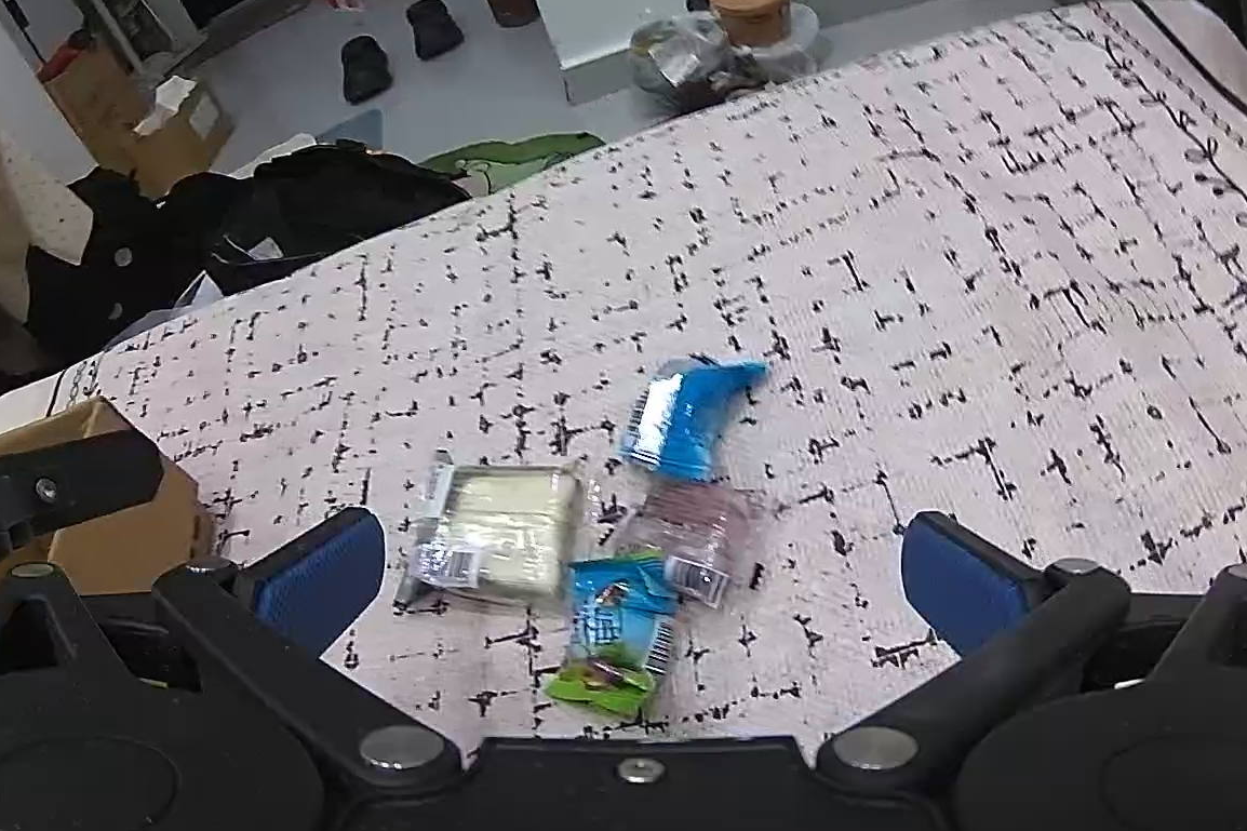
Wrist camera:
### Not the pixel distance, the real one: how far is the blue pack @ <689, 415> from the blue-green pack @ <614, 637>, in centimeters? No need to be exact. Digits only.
9

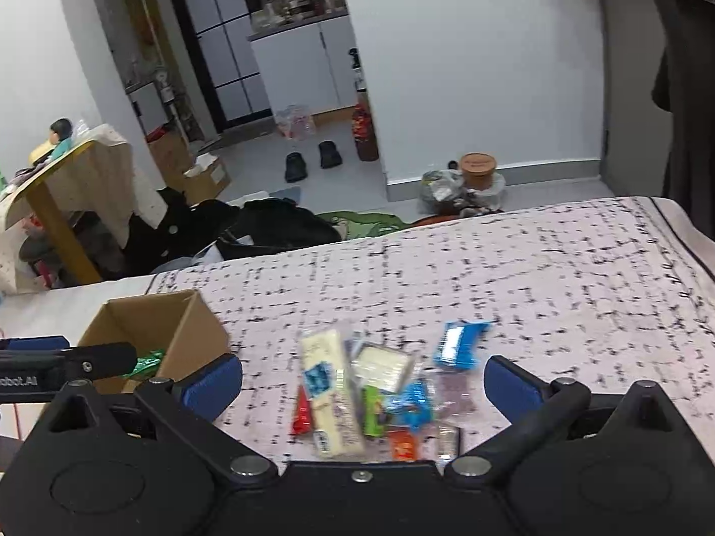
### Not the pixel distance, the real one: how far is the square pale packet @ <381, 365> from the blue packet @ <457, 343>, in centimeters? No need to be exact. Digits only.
7

